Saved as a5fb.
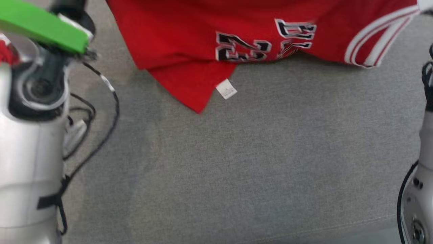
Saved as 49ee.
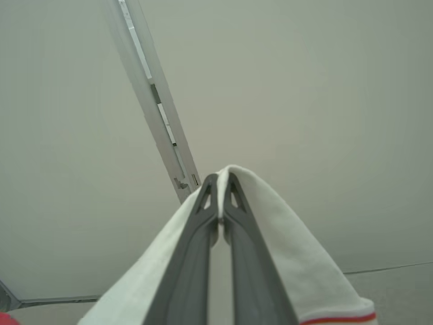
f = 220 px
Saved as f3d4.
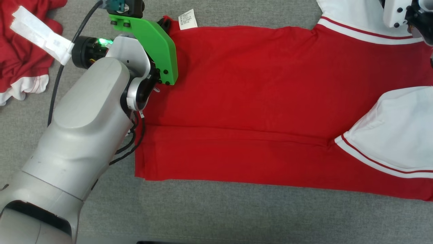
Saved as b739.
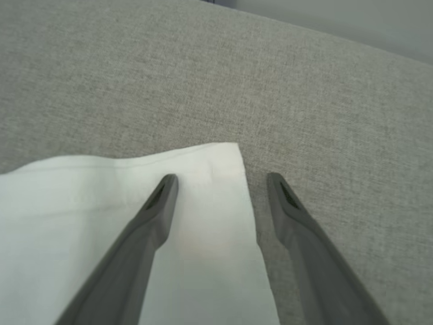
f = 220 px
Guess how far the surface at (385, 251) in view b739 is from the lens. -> 117 millimetres
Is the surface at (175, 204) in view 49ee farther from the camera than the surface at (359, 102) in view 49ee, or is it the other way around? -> The surface at (175, 204) in view 49ee
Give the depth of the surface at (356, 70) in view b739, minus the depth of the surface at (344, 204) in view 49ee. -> -421 millimetres
